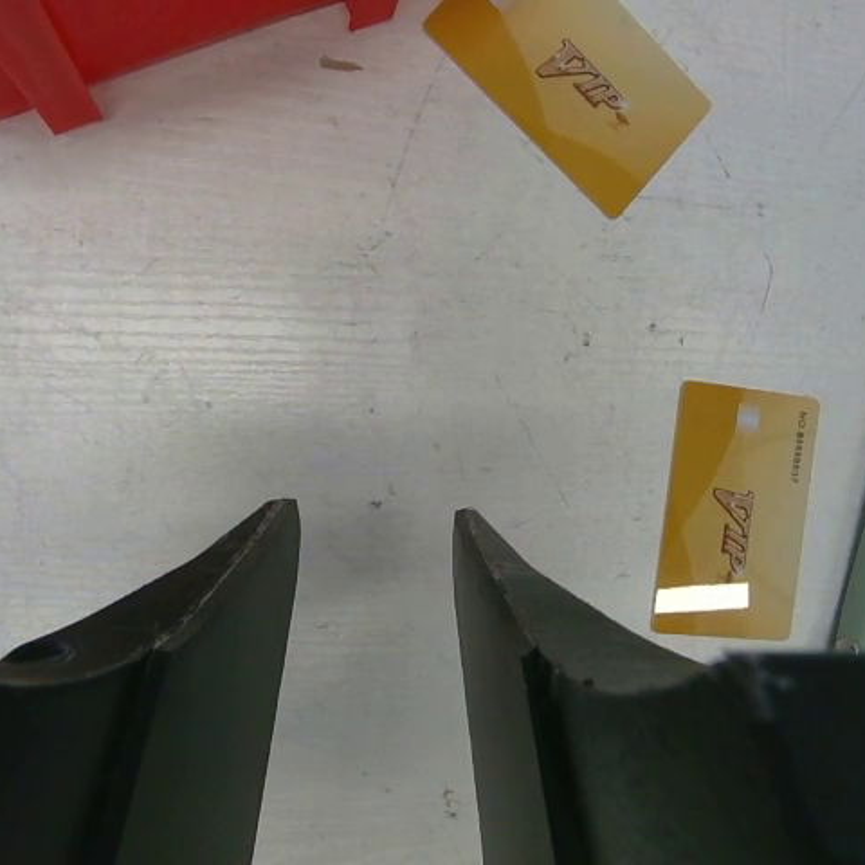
### If the gold credit card near [746, 442] slid a bit rightward in the camera's view, would the room between it and the gripper become larger or smaller?
Larger.

### Would the right arm have the shorter reach to the red plastic bin near [6, 58], if arms stood at the photo's left and right edges?
No.

